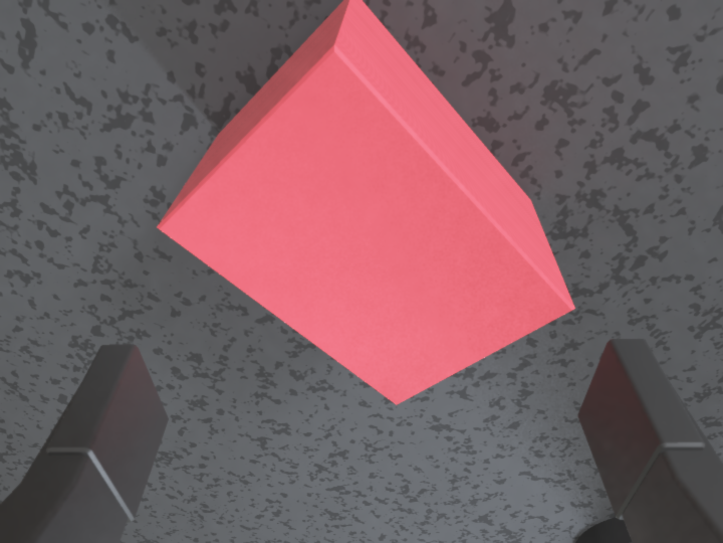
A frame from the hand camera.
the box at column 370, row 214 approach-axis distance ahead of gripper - 1.6 in.
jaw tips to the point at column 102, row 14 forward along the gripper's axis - 4.3 in.
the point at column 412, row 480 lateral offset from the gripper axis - 1.1 in right.
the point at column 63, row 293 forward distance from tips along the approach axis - 4.2 in.
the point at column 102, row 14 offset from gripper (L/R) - 3.4 in left.
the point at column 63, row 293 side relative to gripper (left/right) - Left.
